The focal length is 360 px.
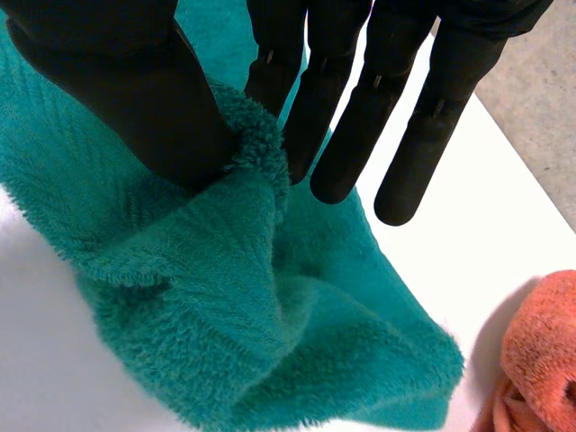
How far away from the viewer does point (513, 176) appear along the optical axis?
0.424 m

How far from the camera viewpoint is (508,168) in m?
0.429

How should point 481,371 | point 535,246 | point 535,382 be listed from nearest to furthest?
1. point 535,382
2. point 481,371
3. point 535,246

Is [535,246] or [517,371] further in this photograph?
[535,246]

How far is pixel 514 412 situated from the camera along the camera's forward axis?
19.6 cm

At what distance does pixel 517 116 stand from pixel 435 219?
12.64 inches

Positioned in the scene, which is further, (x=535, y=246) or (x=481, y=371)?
(x=535, y=246)

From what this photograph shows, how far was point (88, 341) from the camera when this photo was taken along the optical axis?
116 millimetres

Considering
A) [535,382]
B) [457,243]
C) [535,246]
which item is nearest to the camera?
[535,382]

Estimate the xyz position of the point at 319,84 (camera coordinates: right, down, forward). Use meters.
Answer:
(0.013, -0.046, 0.127)

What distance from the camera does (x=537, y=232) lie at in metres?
0.386

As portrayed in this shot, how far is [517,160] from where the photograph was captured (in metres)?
0.469

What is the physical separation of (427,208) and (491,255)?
0.076 metres

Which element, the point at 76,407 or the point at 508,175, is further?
the point at 508,175

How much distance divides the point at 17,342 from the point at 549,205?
0.563 m

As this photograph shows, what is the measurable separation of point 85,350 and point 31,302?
0.023m

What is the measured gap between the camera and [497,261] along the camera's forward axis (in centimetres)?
29.8

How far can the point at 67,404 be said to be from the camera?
10.9 cm

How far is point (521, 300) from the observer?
11.23 inches

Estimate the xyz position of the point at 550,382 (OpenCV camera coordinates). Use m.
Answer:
(0.122, 0.078, 0.161)

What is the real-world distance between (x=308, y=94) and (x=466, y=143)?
0.320m

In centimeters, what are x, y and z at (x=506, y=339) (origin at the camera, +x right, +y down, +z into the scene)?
(12.9, 7.4, 20.5)

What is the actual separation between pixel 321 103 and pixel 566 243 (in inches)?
17.87
